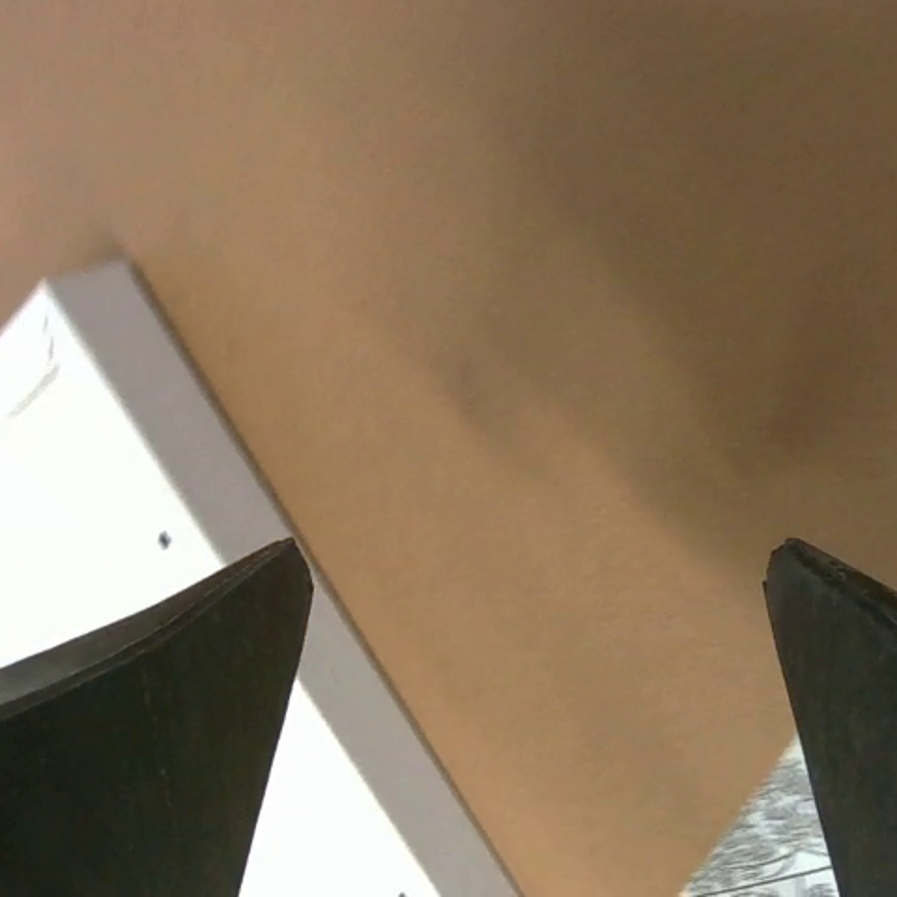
Question: quick check: the brown backing board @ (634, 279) left or right of the tool tip
Answer: right

Question: Still short of the brown backing board after the jaws advance 3 centimetres straight ahead? (yes/no)
Answer: yes

